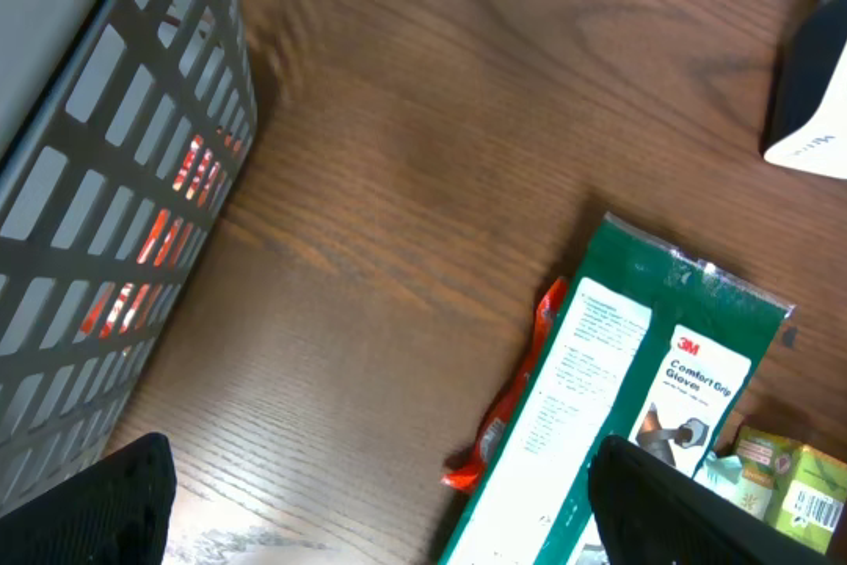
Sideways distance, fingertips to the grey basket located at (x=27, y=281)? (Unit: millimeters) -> left by 100
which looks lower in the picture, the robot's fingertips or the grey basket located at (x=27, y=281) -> the robot's fingertips
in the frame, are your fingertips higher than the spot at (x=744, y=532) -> yes
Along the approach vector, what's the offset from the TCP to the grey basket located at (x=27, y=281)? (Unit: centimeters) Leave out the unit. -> 6.0
